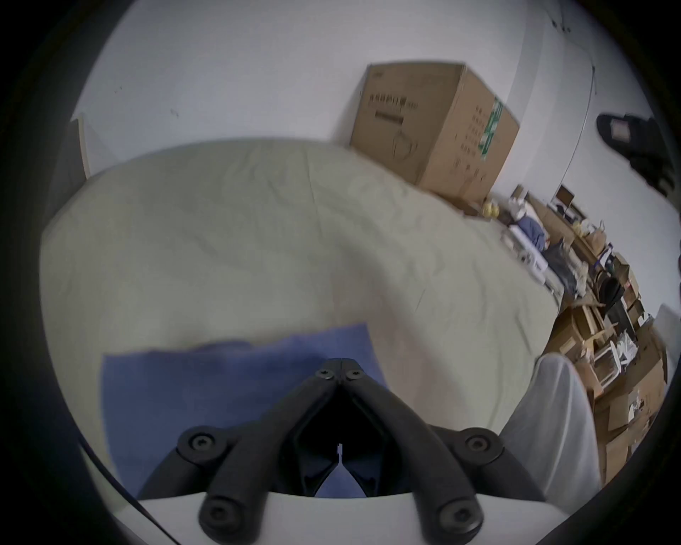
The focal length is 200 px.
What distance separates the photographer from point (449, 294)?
28.3cm

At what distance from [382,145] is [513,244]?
2.172 feet

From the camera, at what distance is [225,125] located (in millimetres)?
666

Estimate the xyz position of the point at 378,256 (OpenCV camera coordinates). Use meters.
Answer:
(0.058, -0.026, 0.303)

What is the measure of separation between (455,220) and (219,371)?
62.3 cm

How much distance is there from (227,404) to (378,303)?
0.192 metres

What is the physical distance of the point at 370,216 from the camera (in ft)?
1.259

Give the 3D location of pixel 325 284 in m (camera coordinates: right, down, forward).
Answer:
(-0.019, 0.014, 0.240)

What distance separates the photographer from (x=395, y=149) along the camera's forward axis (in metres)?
0.693

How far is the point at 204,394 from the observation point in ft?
0.377

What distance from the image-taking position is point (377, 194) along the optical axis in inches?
18.82

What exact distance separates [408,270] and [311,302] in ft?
0.522

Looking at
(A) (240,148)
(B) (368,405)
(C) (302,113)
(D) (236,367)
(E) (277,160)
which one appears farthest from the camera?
(C) (302,113)

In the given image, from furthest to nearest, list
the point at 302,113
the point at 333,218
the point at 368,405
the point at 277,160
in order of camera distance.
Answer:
the point at 302,113, the point at 277,160, the point at 333,218, the point at 368,405

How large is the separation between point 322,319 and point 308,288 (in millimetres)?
43

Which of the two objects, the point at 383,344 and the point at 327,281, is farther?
the point at 327,281

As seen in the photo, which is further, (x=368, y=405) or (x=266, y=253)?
(x=266, y=253)

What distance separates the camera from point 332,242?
29.9cm

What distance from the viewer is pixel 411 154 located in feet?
2.054

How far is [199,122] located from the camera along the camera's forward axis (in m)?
0.593

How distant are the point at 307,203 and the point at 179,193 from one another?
0.281 m

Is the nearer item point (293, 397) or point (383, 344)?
point (293, 397)

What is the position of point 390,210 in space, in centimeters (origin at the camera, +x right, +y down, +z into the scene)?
(11.2, -14.2, 43.1)
